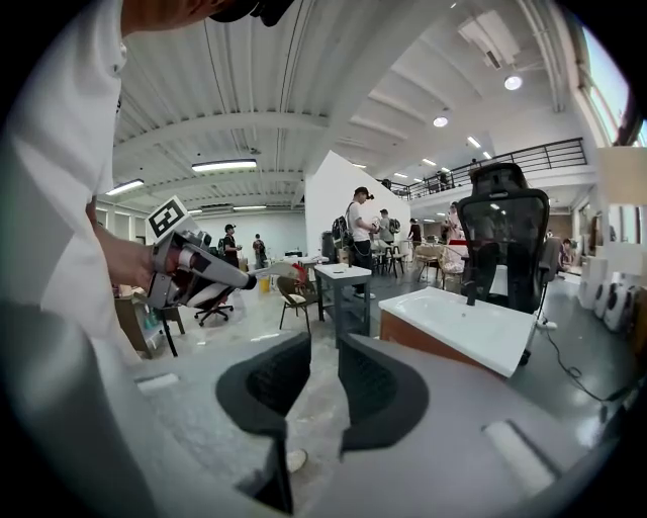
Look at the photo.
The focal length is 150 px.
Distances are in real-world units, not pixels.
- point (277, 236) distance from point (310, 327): 4.3 m
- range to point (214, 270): 0.2 m
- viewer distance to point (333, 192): 3.7 m
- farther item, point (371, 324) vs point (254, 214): point (254, 214)
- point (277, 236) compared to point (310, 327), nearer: point (310, 327)
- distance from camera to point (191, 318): 2.1 m
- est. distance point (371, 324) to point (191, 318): 2.9 m
